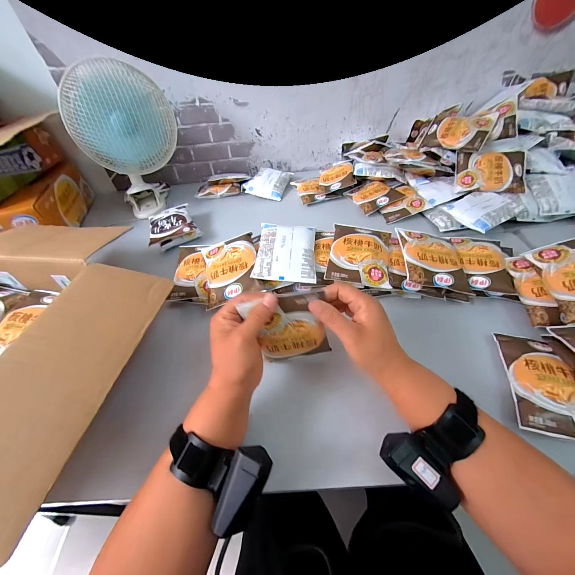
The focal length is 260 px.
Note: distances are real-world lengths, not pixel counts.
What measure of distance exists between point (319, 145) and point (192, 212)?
0.43 meters

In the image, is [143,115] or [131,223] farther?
[131,223]

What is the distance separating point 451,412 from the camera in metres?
0.25

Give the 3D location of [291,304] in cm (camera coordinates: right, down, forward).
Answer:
(0.4, 1.9, 29.7)

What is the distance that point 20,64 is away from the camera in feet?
2.11

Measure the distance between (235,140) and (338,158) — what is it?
0.31 meters

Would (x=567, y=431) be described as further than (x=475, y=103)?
No

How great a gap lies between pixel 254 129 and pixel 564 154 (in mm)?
762

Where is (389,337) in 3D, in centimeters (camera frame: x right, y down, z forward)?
(10.8, 5.3, 27.7)

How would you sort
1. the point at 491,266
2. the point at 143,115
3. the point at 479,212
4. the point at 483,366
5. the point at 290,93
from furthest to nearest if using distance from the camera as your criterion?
1. the point at 290,93
2. the point at 143,115
3. the point at 479,212
4. the point at 491,266
5. the point at 483,366

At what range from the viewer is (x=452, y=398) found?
0.26 meters

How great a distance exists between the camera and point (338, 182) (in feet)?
2.18

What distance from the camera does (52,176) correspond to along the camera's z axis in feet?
2.19

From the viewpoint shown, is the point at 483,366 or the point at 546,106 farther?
the point at 546,106

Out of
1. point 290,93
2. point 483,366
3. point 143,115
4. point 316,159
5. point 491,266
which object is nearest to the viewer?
point 483,366

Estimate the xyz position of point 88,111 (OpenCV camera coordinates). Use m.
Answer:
(-0.407, -0.359, 0.535)

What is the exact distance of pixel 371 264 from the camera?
1.324 feet

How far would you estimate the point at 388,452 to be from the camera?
0.25m

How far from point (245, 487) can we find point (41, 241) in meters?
0.52

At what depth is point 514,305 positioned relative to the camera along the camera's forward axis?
0.40 m

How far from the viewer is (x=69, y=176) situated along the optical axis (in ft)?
2.35

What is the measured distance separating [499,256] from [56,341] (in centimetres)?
63.8

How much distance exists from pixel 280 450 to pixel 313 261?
0.852ft
